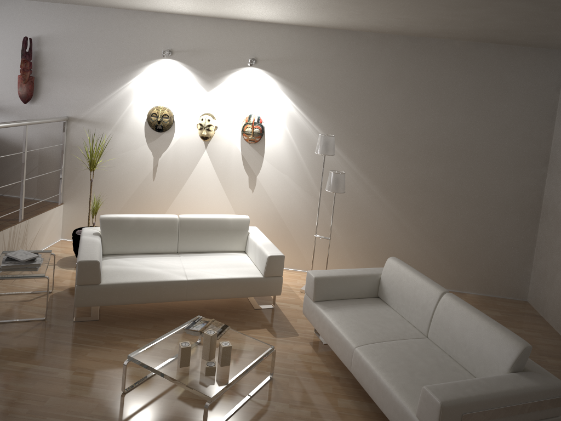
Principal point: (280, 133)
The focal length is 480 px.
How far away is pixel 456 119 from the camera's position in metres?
5.29

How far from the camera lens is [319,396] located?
3.34 meters

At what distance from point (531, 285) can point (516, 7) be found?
3.49 meters

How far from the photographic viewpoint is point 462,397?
2.52 meters

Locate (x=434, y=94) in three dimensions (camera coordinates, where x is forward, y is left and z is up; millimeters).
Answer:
(5289, -1694, 431)

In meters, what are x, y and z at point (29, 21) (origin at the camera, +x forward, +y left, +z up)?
(5.61, 2.93, 1.31)

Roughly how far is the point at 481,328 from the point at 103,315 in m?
3.02

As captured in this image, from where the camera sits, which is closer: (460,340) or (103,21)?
(460,340)

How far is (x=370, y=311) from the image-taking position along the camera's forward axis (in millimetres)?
3832

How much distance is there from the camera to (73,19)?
5565mm

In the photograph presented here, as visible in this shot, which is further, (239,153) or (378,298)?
(239,153)

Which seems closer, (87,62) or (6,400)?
(6,400)

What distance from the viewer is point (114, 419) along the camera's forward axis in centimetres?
291

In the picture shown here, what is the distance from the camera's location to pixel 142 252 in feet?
14.9

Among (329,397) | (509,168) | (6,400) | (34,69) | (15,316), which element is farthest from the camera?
(34,69)

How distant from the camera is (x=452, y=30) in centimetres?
460

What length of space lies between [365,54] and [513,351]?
3.31 metres

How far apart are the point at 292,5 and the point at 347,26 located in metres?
1.09

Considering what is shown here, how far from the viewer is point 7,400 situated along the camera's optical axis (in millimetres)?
2979

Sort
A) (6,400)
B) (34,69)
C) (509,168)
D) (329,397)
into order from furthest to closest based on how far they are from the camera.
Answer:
(34,69) → (509,168) → (329,397) → (6,400)

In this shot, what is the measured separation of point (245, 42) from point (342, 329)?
3.22m

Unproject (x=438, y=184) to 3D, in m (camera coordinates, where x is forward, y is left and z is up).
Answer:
(5.37, -1.77, -0.57)

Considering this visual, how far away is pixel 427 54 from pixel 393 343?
3.12 metres
